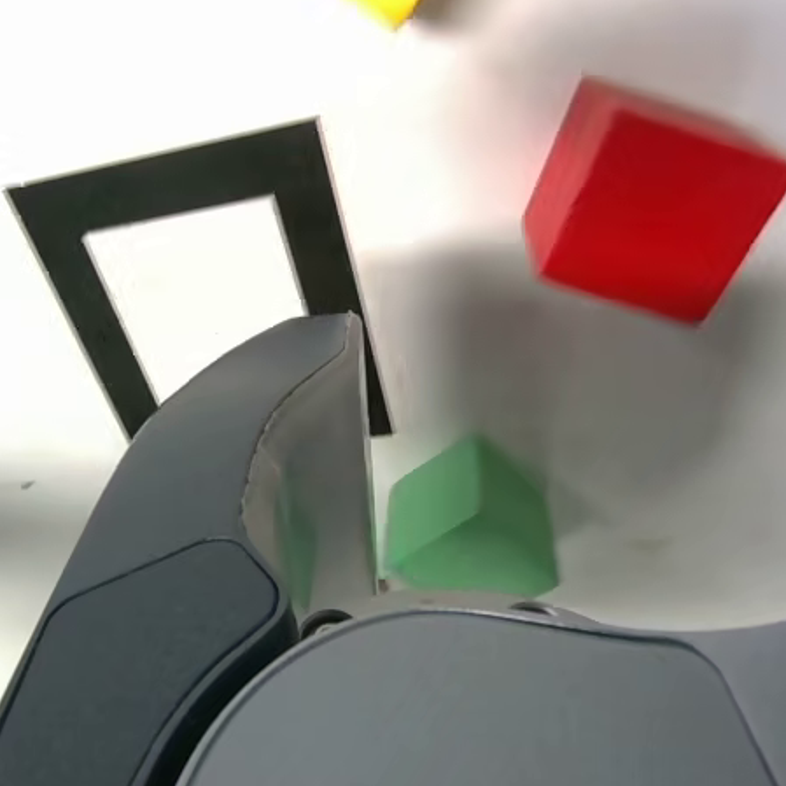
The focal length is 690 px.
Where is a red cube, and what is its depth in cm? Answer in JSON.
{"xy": [655, 198], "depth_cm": 14.3}
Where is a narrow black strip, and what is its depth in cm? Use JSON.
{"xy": [277, 163], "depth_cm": 18.9}
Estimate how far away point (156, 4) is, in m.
0.170
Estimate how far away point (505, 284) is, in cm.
20.1
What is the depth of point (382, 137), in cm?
18.2
